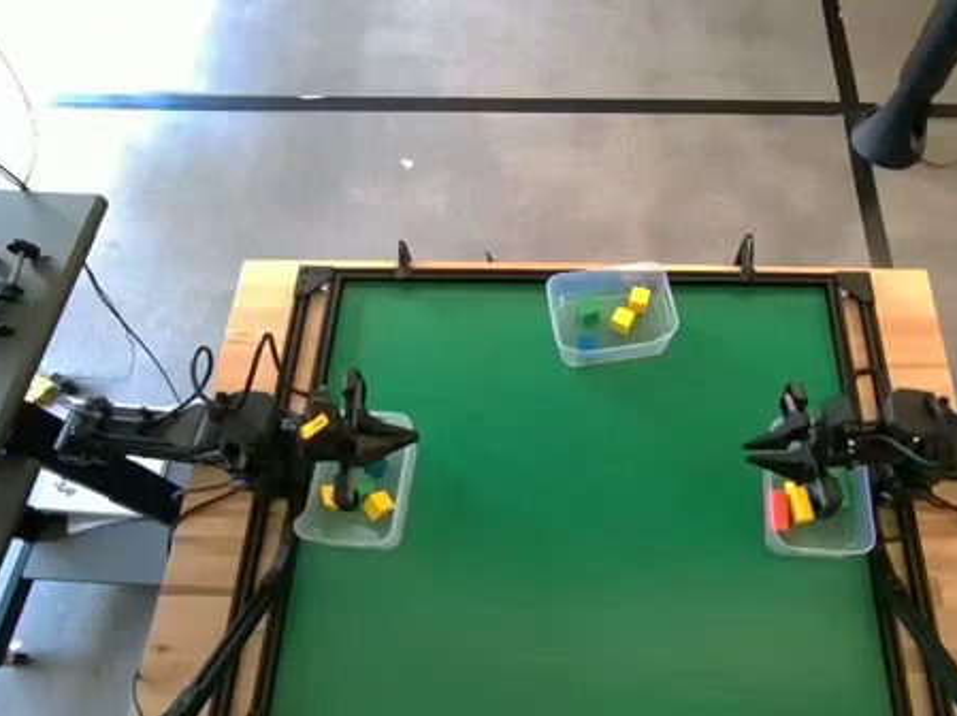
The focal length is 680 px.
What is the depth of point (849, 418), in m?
0.80
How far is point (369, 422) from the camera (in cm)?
86.5
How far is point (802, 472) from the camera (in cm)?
84.4
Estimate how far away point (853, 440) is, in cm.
79.3
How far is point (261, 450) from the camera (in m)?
0.81
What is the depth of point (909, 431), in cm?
78.1
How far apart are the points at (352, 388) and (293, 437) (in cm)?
9.4
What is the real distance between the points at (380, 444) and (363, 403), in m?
0.09
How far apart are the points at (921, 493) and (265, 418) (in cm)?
84.8
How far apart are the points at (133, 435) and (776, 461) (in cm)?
81.4
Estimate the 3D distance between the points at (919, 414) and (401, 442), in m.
0.63
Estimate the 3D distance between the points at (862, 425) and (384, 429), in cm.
60.8
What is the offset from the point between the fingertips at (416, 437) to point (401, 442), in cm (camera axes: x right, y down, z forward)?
-1.6, 0.4, -1.3
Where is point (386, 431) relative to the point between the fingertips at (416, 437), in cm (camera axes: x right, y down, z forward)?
-3.6, -0.9, -1.2
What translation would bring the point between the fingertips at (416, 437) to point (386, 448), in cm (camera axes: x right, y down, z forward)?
-3.7, 1.3, -0.8
